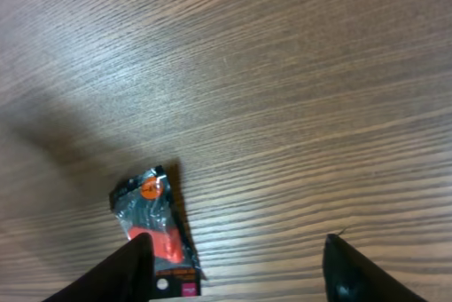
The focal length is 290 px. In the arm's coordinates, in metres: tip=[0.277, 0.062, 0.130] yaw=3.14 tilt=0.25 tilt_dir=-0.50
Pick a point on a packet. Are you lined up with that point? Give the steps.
Packet: at (141, 200)
Where the gripper would land: (279, 131)
Gap right in the image ≈ -0.118 m
Gap up in the image ≈ -0.066 m
Image right, in the arm's axes = (cos(yaw), sin(yaw)) = (cos(3.14), sin(3.14)) = (-1.000, 0.002)
Image up, in the arm's axes = (-sin(yaw), cos(yaw)) = (-0.002, -1.000)
Move = gap right * image right + gap up * image up = -0.118 * (-1.000, 0.002) + (-0.066) * (-0.002, -1.000) = (0.118, 0.066) m
New position = tip + move = (0.277, 0.062) + (0.118, 0.066) = (0.395, 0.128) m
Length of the move = sqrt(0.118^2 + 0.066^2) = 0.135 m
Lined up (within 0.02 m)? 0.135 >= 0.02, so no
